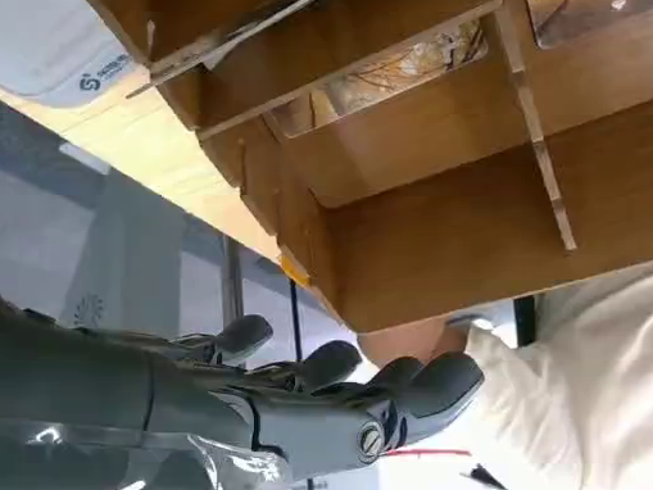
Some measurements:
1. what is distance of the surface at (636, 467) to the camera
656 mm.
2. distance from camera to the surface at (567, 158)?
222 mm.
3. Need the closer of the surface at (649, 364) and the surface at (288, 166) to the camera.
The surface at (288, 166).
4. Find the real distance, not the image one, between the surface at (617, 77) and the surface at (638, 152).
29 mm.
